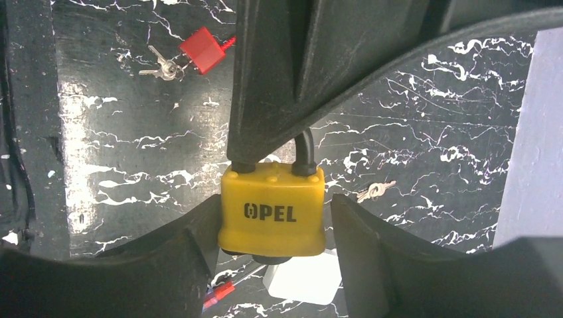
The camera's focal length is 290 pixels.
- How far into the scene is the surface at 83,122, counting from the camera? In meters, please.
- 0.258 m or so.
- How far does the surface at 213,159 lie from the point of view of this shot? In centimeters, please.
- 31.2 cm from the camera.
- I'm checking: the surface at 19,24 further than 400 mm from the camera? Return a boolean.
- false
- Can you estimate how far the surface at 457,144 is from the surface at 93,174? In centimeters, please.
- The distance is about 51.5 cm.
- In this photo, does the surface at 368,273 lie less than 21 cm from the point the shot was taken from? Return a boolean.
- true
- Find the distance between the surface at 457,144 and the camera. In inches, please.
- 18.7 in.
